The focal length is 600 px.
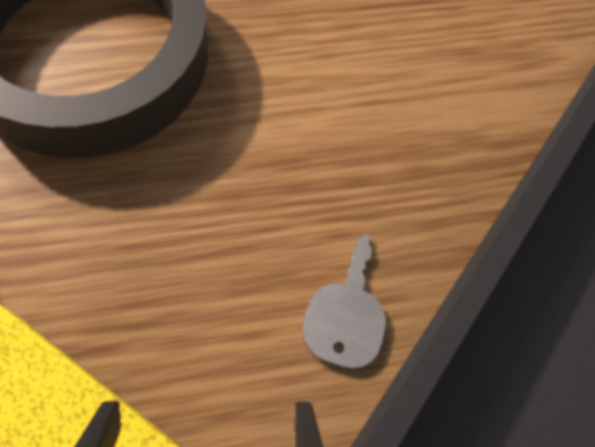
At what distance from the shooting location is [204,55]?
0.237 meters

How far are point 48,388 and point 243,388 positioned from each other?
6.5 centimetres

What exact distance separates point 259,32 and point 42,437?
0.178 meters

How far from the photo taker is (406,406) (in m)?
0.184

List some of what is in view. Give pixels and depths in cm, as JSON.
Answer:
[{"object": "key", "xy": [346, 317], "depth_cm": 21.3}]

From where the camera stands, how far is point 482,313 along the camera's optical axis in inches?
8.64

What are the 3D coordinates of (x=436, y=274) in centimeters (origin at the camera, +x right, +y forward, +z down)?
(5.1, 22.6, 1.9)

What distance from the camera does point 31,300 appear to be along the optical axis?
0.681ft

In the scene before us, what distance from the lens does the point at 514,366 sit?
21.4 centimetres

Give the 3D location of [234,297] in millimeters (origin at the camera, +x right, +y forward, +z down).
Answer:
(-22, 215, 26)

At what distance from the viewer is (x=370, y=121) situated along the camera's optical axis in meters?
0.247

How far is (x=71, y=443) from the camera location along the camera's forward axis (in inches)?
6.30

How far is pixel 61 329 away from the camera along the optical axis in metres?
0.205
